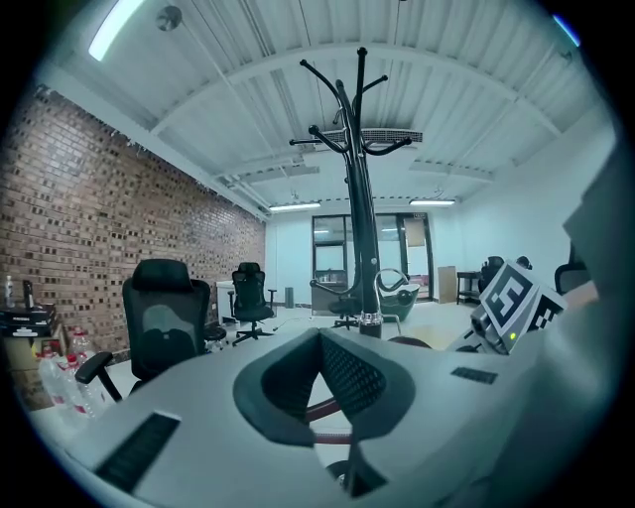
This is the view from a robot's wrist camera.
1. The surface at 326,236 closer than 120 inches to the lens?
Nope.
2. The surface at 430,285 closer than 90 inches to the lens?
Nope.
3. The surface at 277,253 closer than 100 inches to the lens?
Nope.
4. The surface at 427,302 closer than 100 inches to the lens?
Nope.
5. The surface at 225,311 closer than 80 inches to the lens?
Nope.
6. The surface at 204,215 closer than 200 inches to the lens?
Yep.
